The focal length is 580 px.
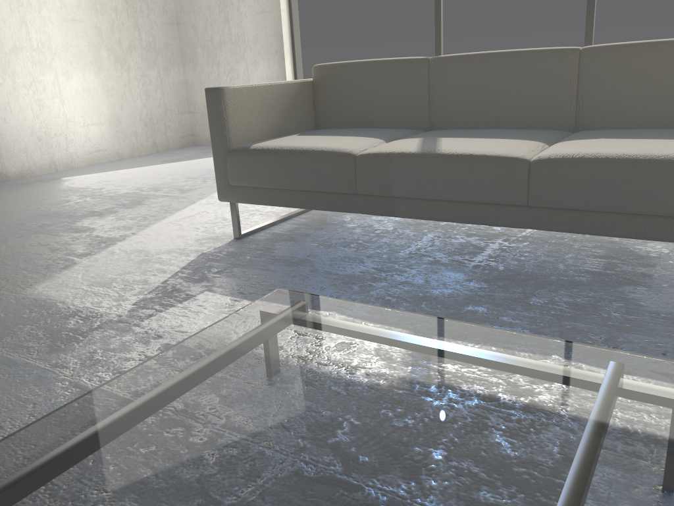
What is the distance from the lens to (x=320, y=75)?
2.60 meters

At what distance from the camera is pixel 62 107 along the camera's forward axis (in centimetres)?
448

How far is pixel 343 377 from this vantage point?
88cm

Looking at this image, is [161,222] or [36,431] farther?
[161,222]

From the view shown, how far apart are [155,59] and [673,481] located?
5306 millimetres

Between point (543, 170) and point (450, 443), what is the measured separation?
3.60 ft

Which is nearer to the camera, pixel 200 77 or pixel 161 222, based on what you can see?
pixel 161 222

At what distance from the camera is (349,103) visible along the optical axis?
2.56 m

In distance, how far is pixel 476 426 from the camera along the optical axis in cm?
74

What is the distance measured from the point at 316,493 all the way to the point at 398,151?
4.48ft

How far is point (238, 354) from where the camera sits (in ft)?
3.19

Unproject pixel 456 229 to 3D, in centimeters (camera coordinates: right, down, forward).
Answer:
(47, -9, 229)

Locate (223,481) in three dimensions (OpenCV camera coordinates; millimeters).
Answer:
(-131, 262, 672)

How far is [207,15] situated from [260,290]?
4.06 m

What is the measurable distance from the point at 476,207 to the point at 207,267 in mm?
933

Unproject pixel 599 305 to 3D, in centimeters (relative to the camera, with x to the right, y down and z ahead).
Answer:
(69, 14, 153)

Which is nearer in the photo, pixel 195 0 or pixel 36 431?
pixel 36 431

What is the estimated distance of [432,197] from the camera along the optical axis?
181 centimetres

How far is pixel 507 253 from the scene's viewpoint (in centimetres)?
198

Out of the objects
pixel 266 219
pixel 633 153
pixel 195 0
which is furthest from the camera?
pixel 195 0

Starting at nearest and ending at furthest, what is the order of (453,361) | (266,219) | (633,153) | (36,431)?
(36,431)
(453,361)
(633,153)
(266,219)

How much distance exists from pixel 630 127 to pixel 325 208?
1086mm

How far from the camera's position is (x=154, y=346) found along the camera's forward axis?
1455 millimetres
